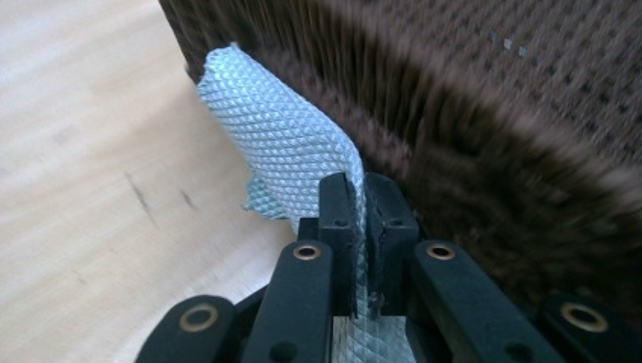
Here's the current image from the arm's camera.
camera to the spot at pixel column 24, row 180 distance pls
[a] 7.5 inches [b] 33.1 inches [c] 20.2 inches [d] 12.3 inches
[a] 7.5 inches

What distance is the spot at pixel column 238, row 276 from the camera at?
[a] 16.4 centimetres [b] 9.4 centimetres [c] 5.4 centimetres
[a] 16.4 centimetres

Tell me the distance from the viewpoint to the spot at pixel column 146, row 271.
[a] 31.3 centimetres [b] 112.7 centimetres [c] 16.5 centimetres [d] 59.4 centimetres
[c] 16.5 centimetres

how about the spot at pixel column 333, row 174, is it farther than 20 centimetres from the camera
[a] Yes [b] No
[b] No

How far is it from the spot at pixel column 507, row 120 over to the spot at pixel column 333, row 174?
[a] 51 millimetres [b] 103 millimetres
[a] 51 millimetres

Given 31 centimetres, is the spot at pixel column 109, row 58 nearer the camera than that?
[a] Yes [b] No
[a] Yes

